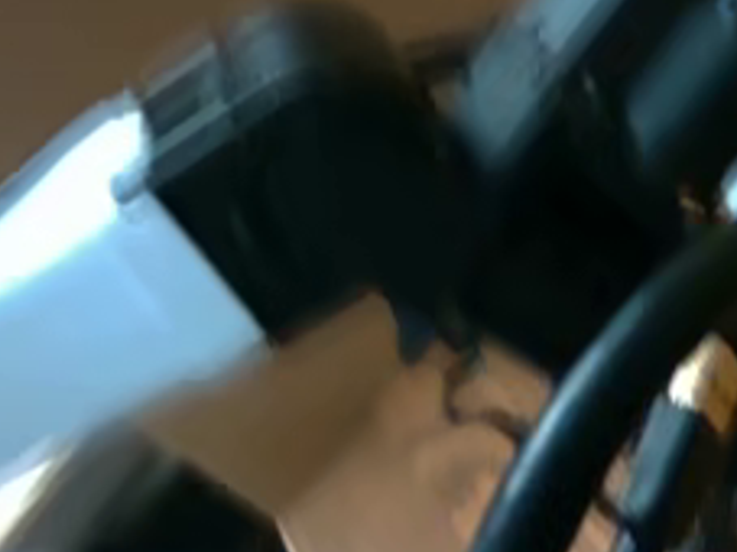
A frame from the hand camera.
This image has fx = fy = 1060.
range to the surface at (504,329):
0.27 meters
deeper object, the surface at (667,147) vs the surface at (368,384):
the surface at (368,384)
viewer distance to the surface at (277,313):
0.25 meters
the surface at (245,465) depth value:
0.98 meters
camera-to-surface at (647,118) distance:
0.26 meters
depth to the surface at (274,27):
0.26 meters
